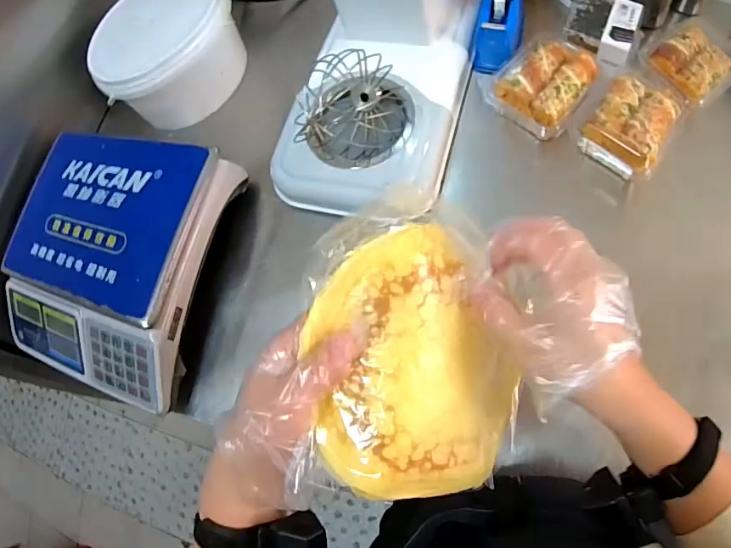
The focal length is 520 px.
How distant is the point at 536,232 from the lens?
0.314 m

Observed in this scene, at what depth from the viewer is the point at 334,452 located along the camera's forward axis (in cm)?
31.1

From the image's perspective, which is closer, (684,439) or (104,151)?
(684,439)

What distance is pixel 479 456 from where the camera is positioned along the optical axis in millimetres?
330

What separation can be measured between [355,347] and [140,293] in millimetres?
355

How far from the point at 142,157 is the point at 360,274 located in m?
0.454

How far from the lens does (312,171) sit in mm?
645

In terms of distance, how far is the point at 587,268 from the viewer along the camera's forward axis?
0.944ft

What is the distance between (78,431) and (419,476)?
1586 mm

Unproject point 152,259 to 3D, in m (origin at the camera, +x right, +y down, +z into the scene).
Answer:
(-0.247, -0.015, 0.567)

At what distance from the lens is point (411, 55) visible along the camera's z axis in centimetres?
64.6

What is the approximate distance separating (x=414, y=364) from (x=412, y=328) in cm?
2.2

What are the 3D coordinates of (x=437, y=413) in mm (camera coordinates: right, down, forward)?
(43, 86, 312)

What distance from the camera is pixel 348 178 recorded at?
63.6cm

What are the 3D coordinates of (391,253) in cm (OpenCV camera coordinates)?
(1.5, -1.2, 30.8)

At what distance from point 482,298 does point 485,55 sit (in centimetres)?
48.3

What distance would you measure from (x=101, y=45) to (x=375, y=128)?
444 mm

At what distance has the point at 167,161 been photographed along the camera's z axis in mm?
610

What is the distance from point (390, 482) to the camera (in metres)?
0.303

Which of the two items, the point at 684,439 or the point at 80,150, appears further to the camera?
the point at 80,150
